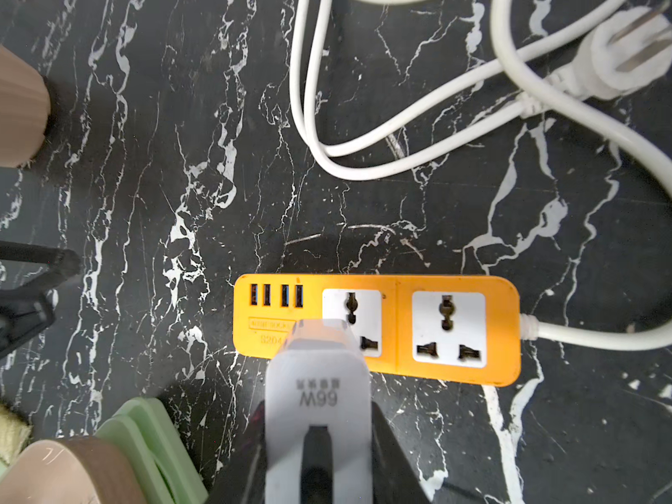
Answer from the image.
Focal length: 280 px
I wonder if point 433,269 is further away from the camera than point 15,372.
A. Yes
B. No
B
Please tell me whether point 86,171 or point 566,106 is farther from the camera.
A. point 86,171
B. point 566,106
A
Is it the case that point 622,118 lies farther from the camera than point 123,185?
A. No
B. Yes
A
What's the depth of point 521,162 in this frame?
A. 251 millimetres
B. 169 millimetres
B
